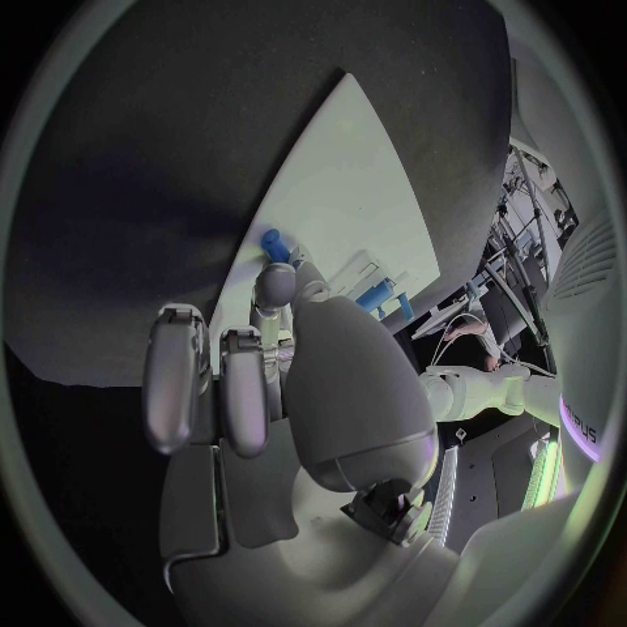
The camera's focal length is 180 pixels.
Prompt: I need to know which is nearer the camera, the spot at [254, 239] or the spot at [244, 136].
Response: The spot at [244, 136]

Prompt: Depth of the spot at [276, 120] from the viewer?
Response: About 6.7 centimeters

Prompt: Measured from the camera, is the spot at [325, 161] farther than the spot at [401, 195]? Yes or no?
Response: No

